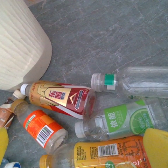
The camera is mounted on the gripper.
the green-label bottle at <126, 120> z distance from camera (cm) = 23
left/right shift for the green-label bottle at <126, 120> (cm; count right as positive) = 9
